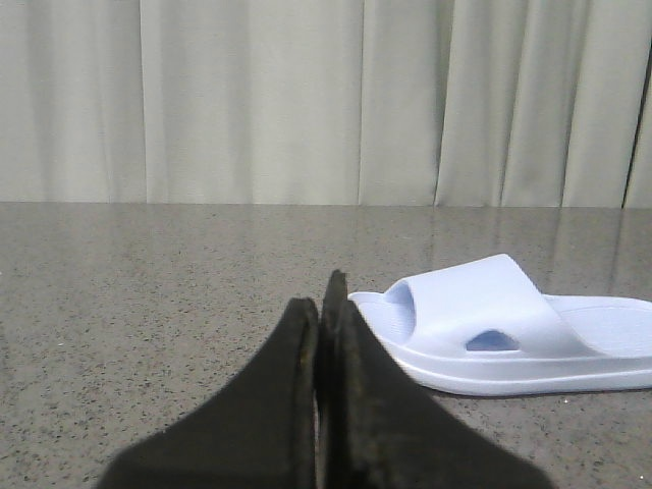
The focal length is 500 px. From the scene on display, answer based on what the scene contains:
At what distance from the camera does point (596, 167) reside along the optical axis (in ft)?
2.481

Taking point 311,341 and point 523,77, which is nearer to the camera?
point 311,341

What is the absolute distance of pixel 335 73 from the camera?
70.7 centimetres

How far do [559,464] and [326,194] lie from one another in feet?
1.808

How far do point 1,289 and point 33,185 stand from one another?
1.165ft

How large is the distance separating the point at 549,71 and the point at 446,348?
0.573 m

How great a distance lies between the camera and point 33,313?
394 mm

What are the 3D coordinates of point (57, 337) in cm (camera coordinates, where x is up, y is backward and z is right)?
(-8.2, -35.7, -19.1)

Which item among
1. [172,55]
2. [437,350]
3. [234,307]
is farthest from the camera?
[172,55]

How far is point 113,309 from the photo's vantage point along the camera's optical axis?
1.321ft

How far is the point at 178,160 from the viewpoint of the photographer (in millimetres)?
737

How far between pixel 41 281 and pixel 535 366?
0.414 meters

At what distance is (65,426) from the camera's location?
0.871 ft

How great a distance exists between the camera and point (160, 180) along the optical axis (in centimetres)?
74.4

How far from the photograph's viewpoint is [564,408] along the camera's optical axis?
0.290m

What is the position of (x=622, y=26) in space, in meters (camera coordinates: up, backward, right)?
(0.271, -0.700, 0.412)

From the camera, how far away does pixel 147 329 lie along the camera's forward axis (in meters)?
0.371

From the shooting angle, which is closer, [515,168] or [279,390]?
[279,390]

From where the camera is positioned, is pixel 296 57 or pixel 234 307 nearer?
pixel 234 307

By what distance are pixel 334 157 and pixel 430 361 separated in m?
0.482

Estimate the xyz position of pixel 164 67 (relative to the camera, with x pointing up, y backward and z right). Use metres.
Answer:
(0.213, -0.696, -0.225)

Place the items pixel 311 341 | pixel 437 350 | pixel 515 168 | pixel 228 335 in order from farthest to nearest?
pixel 515 168, pixel 228 335, pixel 437 350, pixel 311 341

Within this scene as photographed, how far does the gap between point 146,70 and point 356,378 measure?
0.704m
